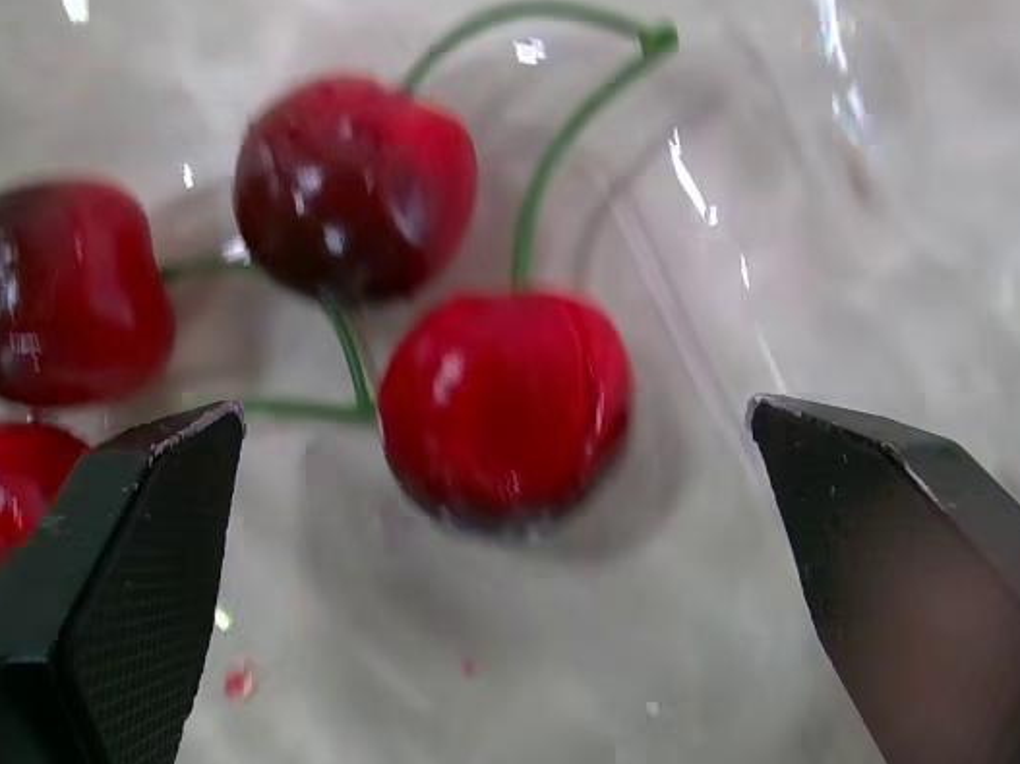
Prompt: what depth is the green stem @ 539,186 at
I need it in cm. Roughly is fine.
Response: Approximately 11 centimeters.

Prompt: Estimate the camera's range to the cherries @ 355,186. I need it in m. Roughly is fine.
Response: Roughly 0.09 meters from the viewpoint.

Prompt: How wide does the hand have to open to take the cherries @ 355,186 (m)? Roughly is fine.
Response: Probably around 0.03 meters.

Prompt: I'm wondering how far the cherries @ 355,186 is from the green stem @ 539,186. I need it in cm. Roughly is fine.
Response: Close to 3 centimeters.

